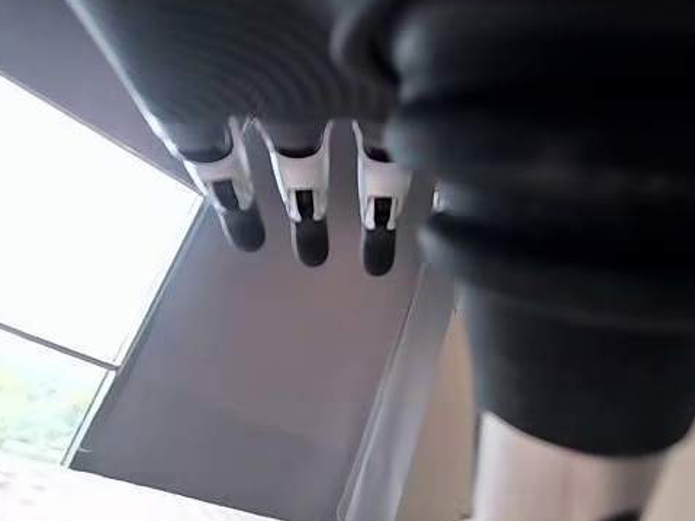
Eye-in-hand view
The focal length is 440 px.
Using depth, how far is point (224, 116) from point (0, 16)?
230.8 cm
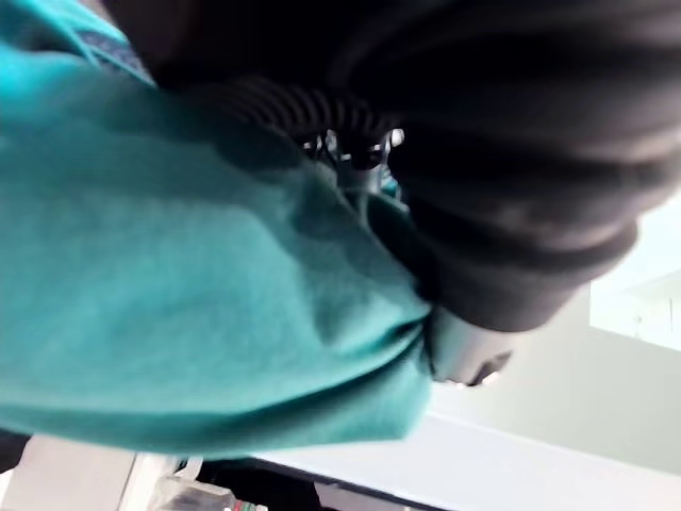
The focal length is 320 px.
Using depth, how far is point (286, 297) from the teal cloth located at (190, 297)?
2.0 cm
